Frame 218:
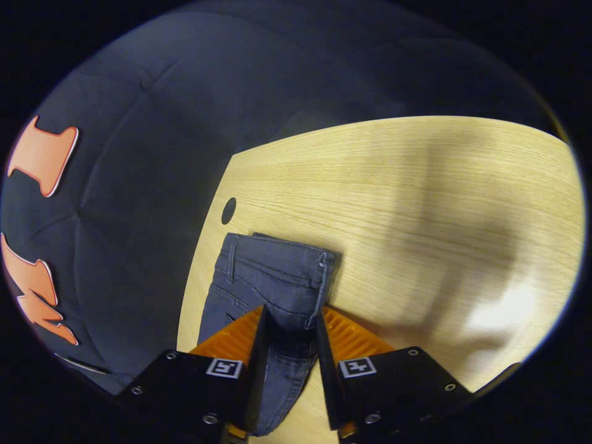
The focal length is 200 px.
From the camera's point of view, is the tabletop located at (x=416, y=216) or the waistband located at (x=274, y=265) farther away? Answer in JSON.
{"estimate": "waistband"}
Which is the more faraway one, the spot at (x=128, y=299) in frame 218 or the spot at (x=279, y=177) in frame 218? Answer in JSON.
{"estimate": "spot at (x=128, y=299) in frame 218"}
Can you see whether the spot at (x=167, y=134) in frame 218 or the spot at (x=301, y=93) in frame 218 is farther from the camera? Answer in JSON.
{"estimate": "spot at (x=301, y=93) in frame 218"}
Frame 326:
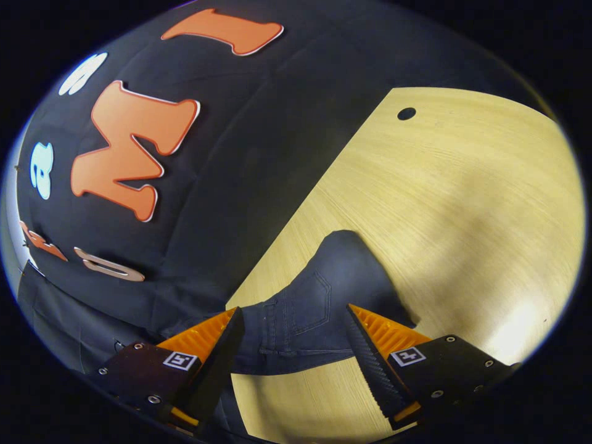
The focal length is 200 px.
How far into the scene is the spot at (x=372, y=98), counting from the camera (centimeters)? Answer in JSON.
{"estimate_cm": 42.6}
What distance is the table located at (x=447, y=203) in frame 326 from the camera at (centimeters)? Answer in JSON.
{"estimate_cm": 21.2}
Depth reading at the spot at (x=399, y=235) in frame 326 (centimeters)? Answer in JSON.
{"estimate_cm": 26.2}
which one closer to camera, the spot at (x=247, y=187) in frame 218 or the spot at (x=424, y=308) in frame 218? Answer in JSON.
{"estimate": "spot at (x=424, y=308) in frame 218"}
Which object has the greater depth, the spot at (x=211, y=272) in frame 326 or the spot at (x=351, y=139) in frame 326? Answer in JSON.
{"estimate": "spot at (x=211, y=272) in frame 326"}
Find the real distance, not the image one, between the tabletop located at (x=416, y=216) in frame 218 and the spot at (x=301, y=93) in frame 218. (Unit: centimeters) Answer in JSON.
{"estimate_cm": 46.6}
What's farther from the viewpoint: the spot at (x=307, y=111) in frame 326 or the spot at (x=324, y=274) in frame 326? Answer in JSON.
{"estimate": "spot at (x=307, y=111) in frame 326"}
